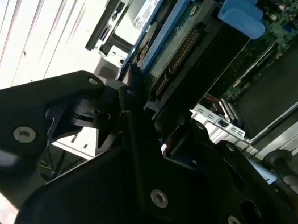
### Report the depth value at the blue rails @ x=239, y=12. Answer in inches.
Depth: 3.7 inches.

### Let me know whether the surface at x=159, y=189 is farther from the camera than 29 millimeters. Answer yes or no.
Yes.

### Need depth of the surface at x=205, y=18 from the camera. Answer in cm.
It's about 10.6 centimeters away.

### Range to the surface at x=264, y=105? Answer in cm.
Approximately 44.8 centimeters.

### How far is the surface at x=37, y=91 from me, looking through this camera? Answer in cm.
It's about 8.5 centimeters away.

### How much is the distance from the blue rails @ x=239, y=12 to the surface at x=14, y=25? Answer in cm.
Around 51.1 centimeters, point to point.

